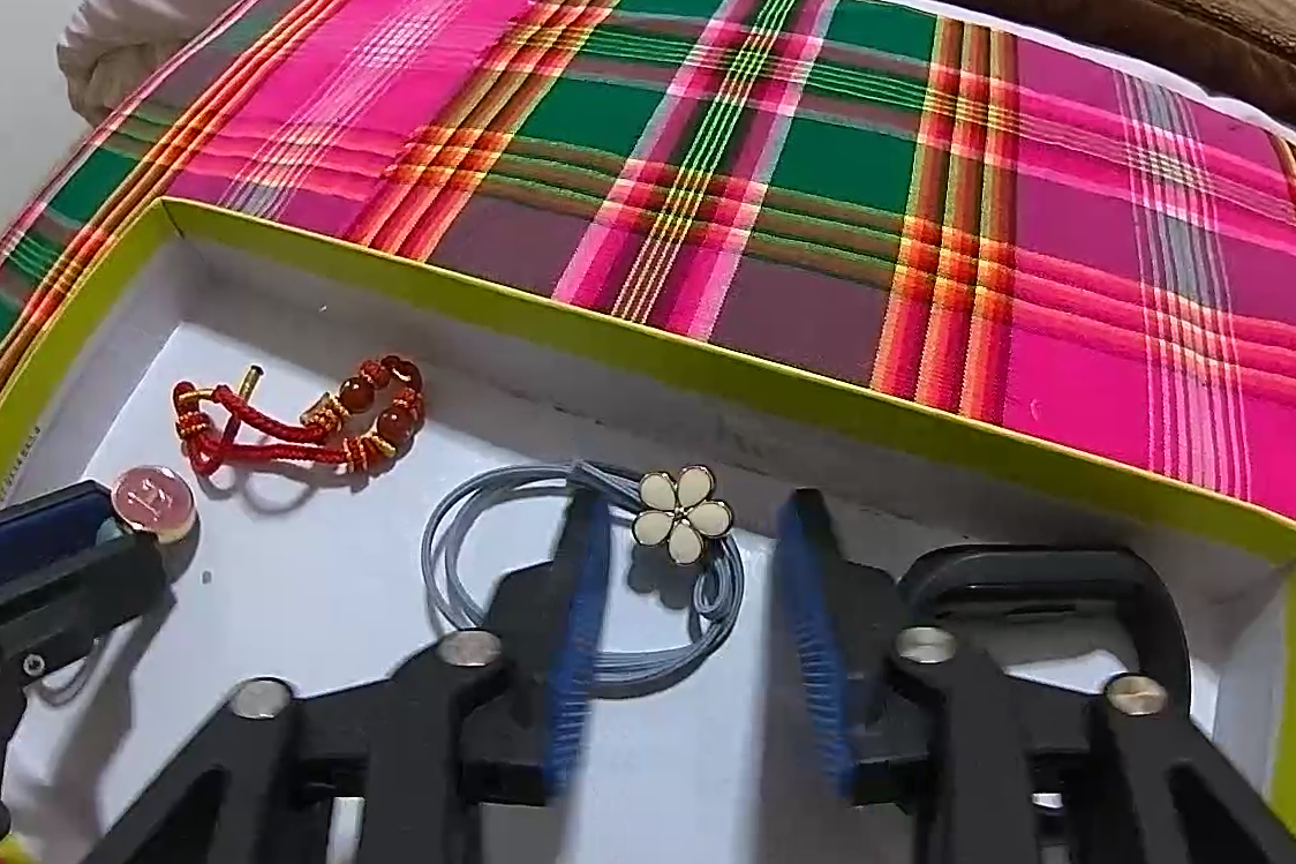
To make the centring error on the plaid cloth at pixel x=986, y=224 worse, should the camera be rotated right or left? left
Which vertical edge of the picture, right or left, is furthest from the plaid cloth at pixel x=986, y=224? left
